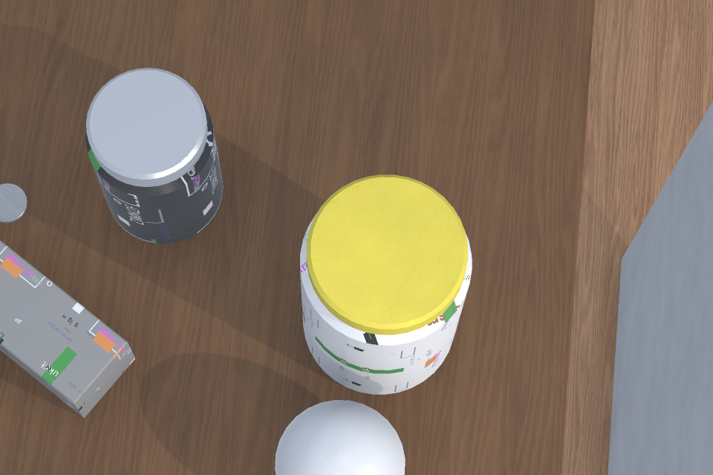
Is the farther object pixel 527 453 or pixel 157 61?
pixel 157 61

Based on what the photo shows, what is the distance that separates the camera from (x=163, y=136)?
2.751 ft

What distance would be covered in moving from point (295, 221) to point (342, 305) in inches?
6.41

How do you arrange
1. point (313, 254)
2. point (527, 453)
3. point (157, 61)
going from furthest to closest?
point (157, 61) > point (527, 453) > point (313, 254)

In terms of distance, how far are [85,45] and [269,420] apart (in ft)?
0.80

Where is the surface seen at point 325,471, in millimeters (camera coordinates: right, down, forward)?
(-15, 115, 832)

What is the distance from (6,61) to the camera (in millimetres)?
964

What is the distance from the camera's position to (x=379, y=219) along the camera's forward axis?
2.612ft

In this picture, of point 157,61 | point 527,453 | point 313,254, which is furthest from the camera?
point 157,61

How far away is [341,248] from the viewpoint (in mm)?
791

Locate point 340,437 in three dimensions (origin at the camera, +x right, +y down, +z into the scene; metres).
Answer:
(-0.008, 0.099, 0.836)

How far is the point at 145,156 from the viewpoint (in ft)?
2.74

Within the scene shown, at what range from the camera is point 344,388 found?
0.91 m

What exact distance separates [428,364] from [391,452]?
0.172 feet

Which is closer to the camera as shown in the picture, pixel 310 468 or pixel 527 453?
pixel 310 468

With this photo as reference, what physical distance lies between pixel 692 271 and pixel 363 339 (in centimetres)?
73.7

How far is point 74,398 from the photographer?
868mm

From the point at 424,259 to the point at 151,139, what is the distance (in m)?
0.15

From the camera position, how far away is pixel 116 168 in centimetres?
83.3

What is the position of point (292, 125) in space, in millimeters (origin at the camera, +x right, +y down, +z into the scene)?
(-36, -64, 956)

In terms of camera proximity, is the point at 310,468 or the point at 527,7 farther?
the point at 527,7

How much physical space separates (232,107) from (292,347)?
0.14 meters

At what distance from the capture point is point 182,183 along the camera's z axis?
85.1 centimetres
